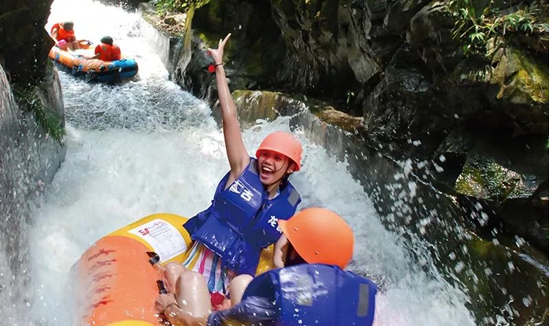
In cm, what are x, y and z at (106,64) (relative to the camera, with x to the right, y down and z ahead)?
(-329, -192, 933)

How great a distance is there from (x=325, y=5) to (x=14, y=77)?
12.5ft

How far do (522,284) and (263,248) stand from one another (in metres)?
2.05

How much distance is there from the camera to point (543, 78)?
3914mm

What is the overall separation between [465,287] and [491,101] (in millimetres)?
1607

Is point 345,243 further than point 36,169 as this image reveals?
No

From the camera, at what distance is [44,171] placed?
475 cm

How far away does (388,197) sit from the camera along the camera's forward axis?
4648 millimetres

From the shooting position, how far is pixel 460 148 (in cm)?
441

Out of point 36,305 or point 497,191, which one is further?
point 497,191

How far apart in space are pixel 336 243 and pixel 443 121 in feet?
9.64

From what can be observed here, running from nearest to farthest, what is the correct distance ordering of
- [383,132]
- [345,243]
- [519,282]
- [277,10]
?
1. [345,243]
2. [519,282]
3. [383,132]
4. [277,10]

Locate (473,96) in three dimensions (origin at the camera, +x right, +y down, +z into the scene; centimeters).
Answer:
(179, -60, 429)

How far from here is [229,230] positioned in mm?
2943

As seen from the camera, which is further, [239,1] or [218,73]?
[239,1]

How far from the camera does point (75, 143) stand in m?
6.07

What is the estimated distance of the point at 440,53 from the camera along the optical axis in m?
4.48

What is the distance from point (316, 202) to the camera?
16.3 feet

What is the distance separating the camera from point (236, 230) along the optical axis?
2945 millimetres

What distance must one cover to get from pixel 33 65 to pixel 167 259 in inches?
115

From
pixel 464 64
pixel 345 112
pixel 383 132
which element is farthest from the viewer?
pixel 345 112

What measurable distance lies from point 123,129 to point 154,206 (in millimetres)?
2671

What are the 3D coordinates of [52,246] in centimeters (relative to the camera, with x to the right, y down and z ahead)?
(-182, 68, 391)
